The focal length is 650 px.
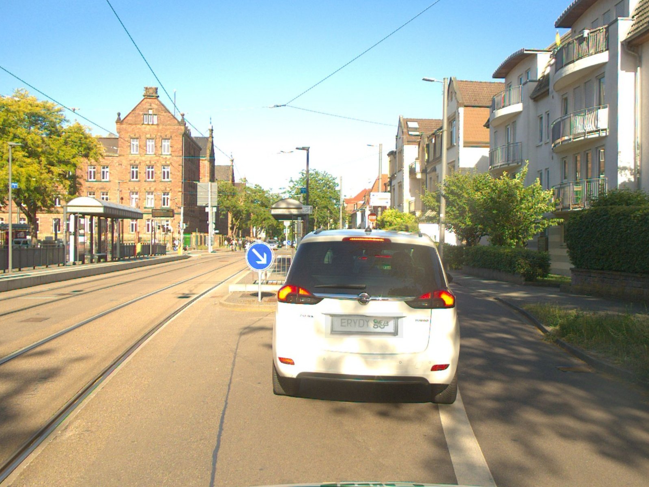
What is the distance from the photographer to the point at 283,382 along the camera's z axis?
586 centimetres

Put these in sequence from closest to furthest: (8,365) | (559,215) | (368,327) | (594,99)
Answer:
(368,327), (8,365), (594,99), (559,215)

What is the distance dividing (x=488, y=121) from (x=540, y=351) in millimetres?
33289

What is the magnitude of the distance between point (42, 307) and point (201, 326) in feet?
17.7

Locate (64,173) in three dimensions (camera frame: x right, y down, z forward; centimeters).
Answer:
(-2325, -599, 5907)

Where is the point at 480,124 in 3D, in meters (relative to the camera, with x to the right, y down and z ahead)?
(11.91, -8.63, 49.66)

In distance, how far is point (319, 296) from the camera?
5.94m

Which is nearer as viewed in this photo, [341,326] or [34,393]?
[341,326]

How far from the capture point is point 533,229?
28.5 m

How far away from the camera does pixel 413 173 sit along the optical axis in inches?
2548

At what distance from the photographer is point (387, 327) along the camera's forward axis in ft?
19.1

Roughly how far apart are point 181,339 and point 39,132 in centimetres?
4912

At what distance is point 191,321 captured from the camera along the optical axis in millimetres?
12421

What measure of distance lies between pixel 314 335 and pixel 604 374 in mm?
4306

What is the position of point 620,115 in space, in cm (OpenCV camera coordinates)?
(1128, -463, 2473)

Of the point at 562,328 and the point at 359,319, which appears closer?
the point at 359,319

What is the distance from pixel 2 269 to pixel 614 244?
20488 millimetres

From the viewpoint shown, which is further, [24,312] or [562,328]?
[24,312]

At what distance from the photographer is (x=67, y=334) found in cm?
1087

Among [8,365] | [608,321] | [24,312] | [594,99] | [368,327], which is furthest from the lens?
[594,99]

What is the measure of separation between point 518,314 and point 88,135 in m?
50.2

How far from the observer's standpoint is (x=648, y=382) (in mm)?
7381

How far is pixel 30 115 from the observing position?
2066 inches
